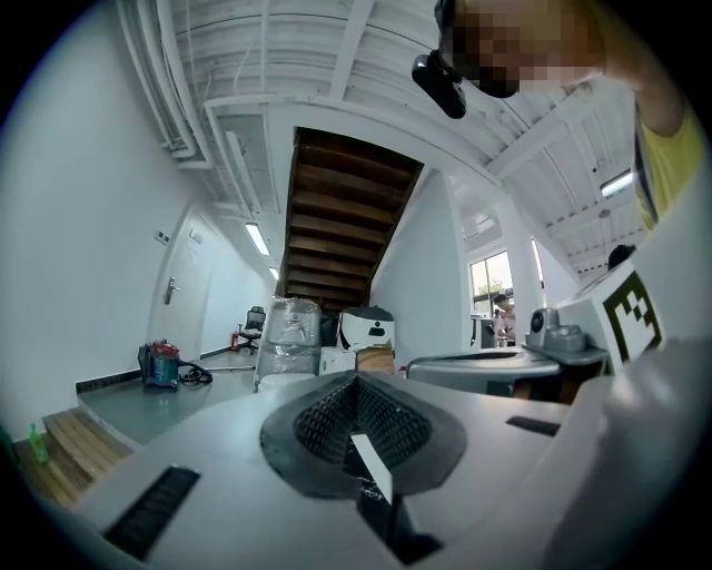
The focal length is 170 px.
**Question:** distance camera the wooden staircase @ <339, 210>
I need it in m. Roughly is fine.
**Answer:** 1.8 m

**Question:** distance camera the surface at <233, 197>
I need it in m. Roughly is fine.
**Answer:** 1.9 m

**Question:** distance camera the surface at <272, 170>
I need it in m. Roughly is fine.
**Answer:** 1.5 m

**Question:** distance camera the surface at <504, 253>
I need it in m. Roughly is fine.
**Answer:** 5.7 m

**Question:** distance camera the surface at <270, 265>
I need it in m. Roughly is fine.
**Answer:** 4.7 m

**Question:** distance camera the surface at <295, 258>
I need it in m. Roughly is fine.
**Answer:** 2.2 m

